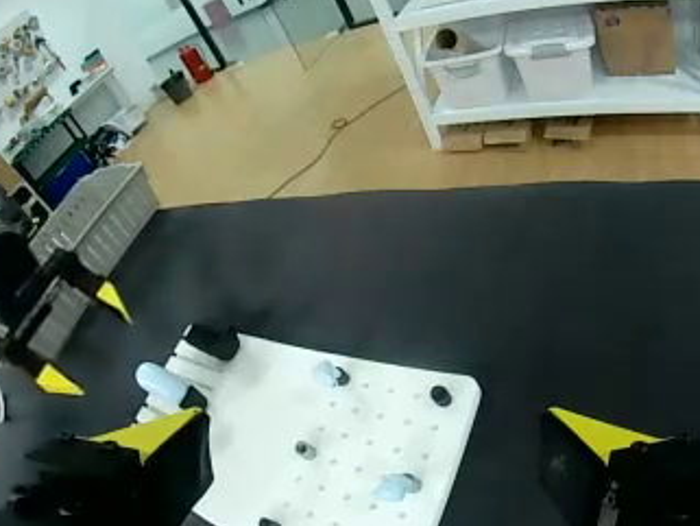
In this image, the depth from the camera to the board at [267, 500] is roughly 0.29 m.
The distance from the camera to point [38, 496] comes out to 0.06 m.
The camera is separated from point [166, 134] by 3.62 m.
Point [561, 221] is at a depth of 0.34 m.
